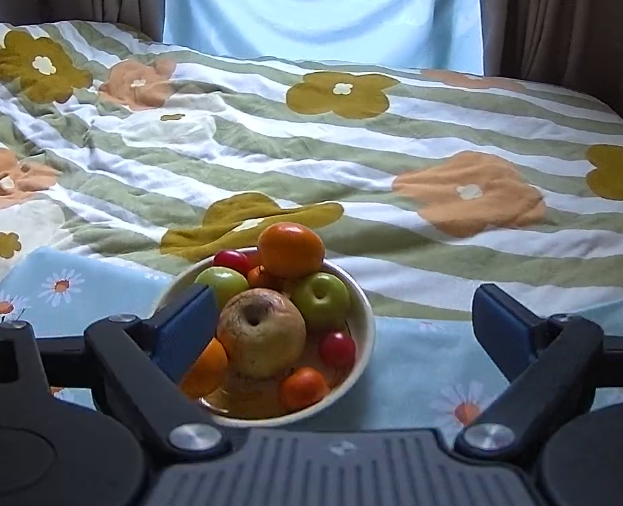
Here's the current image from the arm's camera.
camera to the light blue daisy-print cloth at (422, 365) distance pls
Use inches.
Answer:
Roughly 17 inches
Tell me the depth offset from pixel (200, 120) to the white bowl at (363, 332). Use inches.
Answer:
Roughly -27 inches
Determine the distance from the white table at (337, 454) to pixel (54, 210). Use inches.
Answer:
No white table in view
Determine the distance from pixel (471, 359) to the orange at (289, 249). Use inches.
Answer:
Roughly 7 inches
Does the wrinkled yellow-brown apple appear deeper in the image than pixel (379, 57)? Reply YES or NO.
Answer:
NO
